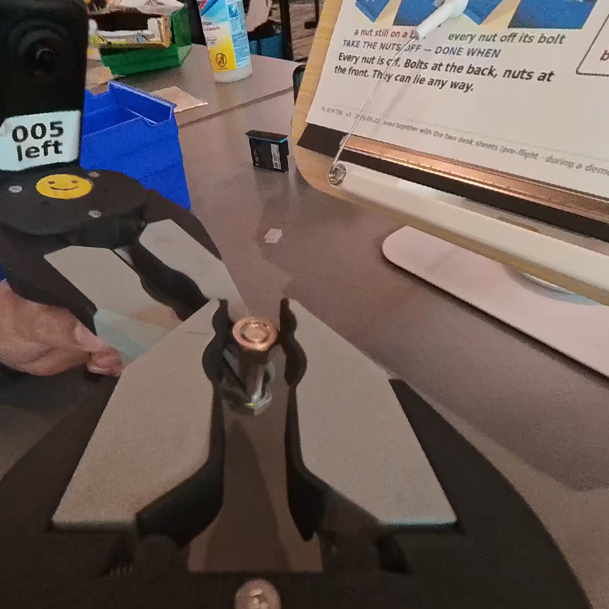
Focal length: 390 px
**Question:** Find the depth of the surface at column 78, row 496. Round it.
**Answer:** I'd estimate 6cm.

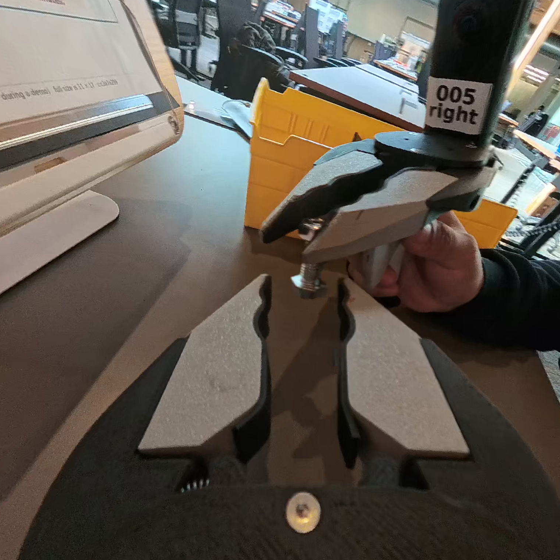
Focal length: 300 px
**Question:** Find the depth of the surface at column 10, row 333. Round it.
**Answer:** I'd estimate 18cm.

